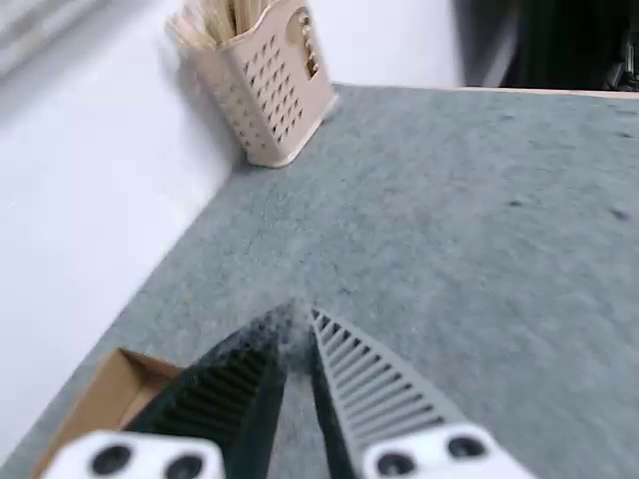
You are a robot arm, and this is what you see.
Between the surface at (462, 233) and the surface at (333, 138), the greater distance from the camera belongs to the surface at (333, 138).
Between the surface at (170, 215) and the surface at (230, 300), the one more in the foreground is the surface at (230, 300).
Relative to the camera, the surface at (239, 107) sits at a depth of 507 mm.
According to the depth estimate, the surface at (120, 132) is 445 mm from the camera.
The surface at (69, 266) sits 432 mm from the camera.
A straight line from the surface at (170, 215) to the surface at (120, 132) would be 109 mm long.
